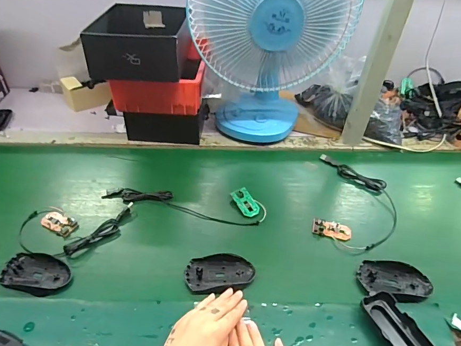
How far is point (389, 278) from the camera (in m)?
0.53
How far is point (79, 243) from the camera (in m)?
0.59
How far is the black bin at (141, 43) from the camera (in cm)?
72.8
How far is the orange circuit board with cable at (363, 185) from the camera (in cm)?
67.3
